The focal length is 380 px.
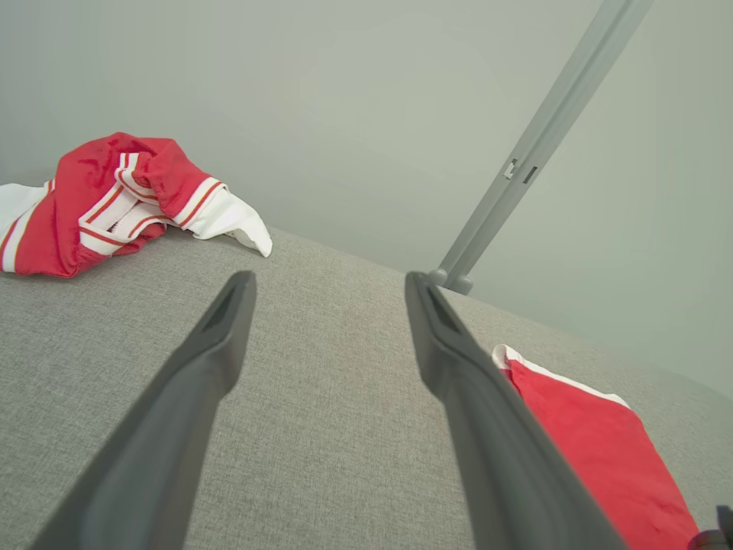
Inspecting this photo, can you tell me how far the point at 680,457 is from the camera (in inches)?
16.18

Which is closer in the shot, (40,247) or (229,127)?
(40,247)

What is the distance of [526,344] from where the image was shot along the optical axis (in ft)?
1.455

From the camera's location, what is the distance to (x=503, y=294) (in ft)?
2.707

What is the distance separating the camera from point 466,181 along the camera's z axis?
0.680 m

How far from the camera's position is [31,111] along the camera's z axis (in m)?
0.555

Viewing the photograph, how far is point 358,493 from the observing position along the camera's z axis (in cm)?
22.0

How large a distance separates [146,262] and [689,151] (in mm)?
851

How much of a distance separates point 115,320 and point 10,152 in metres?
0.658

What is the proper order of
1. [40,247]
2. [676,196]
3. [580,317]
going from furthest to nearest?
[580,317] → [676,196] → [40,247]

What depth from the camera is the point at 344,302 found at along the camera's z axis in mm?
353

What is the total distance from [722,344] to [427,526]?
1.048 meters

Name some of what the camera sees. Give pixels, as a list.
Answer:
- garment [594,450]

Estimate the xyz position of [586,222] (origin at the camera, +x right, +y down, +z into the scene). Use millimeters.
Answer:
(410, -99, 741)

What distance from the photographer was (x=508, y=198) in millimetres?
708

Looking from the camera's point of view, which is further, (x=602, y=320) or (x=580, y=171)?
(x=602, y=320)

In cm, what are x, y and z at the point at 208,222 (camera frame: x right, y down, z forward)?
(-14.7, -4.9, 33.2)

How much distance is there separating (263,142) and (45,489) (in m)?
0.572
